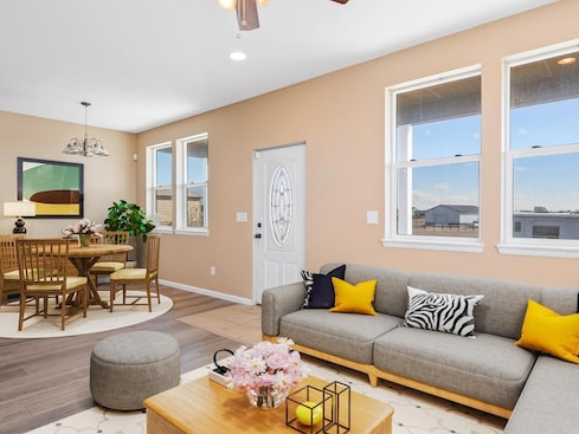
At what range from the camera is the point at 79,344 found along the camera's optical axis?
364 cm

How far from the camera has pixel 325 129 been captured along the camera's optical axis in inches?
164

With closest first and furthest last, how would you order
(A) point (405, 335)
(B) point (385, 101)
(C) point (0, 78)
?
(A) point (405, 335)
(B) point (385, 101)
(C) point (0, 78)

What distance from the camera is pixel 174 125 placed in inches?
253

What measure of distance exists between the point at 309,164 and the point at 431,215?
1.52 m

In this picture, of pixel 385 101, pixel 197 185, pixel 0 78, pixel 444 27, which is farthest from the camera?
pixel 197 185

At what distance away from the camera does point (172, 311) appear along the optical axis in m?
4.79

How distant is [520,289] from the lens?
8.40 ft

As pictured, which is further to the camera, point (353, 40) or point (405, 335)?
point (353, 40)

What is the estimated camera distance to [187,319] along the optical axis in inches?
174

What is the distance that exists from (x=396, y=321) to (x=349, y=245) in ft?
3.71

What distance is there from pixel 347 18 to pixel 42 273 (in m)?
4.02

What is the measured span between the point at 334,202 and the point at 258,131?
159 centimetres

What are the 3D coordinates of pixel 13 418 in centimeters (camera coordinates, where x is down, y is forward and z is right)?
(124, 238, -169)

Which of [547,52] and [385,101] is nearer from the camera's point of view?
[547,52]

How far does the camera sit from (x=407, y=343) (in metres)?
2.46

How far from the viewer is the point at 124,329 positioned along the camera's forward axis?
409cm

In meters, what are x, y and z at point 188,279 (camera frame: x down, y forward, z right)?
(1.02, 6.13, -1.62)

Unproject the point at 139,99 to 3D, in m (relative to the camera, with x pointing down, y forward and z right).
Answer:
(-1.61, 5.21, -2.05)

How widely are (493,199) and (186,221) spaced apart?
4.91 m

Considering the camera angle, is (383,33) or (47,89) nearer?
(383,33)

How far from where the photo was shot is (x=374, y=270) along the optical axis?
3.38 meters

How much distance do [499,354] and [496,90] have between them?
2058mm
